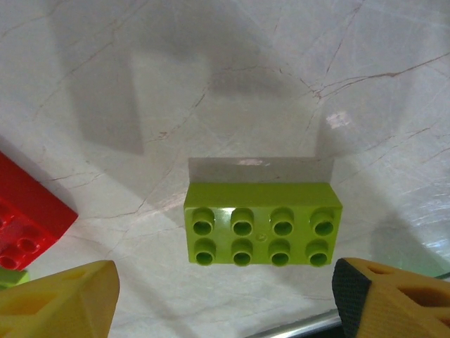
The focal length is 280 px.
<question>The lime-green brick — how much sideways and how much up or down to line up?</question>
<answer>right: 15 mm, up: 2 mm</answer>
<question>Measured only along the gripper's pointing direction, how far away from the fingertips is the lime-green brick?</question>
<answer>24 mm</answer>
